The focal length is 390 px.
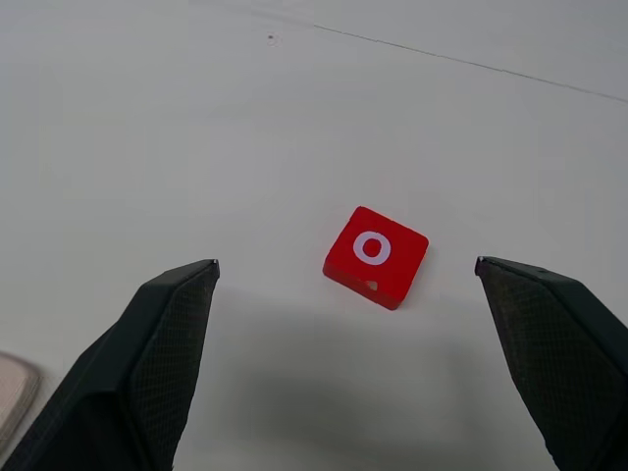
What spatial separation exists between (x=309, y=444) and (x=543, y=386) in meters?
0.064

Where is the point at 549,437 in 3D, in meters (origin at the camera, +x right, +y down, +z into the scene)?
(0.046, 0.038, 0.072)

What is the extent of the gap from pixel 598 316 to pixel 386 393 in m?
0.070

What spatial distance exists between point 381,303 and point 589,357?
77 millimetres

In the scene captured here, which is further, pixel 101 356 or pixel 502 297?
pixel 502 297

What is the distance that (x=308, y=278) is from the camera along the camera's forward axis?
0.472ft

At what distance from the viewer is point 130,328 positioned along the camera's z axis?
6.4 centimetres

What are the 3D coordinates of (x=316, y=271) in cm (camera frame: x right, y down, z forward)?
(0.3, 1.3, 14.6)

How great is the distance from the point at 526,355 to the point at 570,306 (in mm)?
16

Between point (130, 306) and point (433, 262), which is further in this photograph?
point (433, 262)

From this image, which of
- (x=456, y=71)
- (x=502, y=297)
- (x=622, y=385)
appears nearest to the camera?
(x=622, y=385)

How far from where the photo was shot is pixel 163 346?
0.220ft

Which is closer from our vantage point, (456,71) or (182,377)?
(182,377)

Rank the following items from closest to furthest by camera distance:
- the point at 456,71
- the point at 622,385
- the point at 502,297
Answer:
1. the point at 622,385
2. the point at 502,297
3. the point at 456,71

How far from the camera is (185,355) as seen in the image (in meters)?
0.078

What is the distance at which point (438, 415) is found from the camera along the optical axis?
0.116 m

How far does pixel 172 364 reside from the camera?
0.071m

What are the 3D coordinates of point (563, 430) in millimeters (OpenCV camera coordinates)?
(46, 35, 68)

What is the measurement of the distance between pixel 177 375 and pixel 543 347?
0.070 metres

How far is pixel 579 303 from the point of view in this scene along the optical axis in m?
0.069

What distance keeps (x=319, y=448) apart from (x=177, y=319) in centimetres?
6.3

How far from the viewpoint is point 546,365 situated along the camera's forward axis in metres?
0.073

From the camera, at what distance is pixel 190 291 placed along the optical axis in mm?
82
